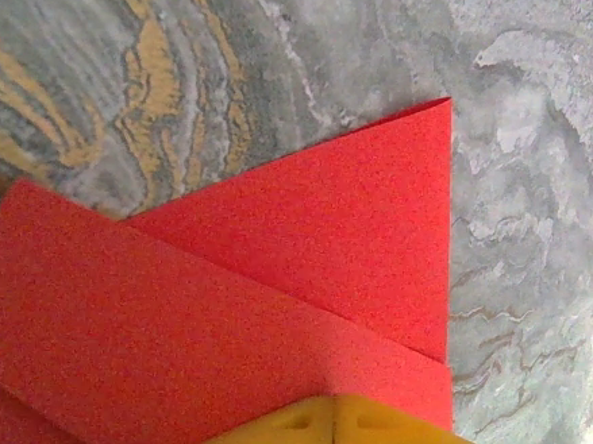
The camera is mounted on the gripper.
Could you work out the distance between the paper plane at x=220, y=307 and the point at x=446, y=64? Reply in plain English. I'd say 5.9 cm.
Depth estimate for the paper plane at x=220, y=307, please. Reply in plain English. About 7.0 cm from the camera.
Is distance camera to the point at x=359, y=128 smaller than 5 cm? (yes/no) no
